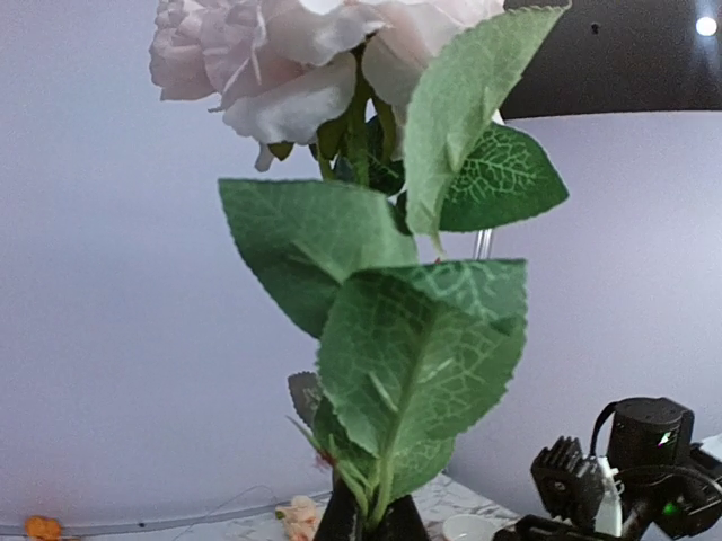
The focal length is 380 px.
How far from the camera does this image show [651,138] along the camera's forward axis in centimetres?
63.0

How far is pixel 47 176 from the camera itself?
1.259 ft

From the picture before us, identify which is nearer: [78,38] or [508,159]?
[508,159]

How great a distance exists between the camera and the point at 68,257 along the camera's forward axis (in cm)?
41.8

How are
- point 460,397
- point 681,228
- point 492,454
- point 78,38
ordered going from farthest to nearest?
point 492,454, point 681,228, point 78,38, point 460,397

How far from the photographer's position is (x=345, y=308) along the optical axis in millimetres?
62

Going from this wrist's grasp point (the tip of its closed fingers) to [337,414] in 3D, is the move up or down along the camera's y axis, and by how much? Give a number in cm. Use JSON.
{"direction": "up", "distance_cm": 2.8}

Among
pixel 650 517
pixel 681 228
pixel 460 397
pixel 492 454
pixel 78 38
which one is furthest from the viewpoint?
pixel 492 454

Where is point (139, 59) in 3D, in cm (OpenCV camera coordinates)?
(-34.4, -32.9, 43.6)

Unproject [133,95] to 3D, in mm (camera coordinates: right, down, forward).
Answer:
(-345, -269, 444)

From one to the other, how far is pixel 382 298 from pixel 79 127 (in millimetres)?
573

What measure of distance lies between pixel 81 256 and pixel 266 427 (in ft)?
1.414

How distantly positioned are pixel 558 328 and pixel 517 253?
0.216m

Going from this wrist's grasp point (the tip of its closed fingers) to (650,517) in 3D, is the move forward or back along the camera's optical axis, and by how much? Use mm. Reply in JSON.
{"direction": "forward", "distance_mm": 109}

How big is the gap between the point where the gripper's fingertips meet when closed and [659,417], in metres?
0.252

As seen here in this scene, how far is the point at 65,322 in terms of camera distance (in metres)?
0.422

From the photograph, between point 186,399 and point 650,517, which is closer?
point 650,517

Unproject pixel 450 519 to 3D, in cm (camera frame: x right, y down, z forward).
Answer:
(15.5, 45.4, 60.9)

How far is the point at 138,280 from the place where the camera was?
19.27 inches

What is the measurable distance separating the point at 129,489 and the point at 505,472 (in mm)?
827

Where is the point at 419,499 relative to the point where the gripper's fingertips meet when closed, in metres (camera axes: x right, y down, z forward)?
(0.113, 0.443, 0.656)

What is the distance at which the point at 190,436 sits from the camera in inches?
21.82

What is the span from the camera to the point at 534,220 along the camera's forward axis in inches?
33.80

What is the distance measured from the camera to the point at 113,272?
0.464 meters

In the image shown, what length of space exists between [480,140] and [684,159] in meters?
0.822

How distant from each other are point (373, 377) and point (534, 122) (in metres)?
1.007

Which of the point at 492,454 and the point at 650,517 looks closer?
the point at 650,517
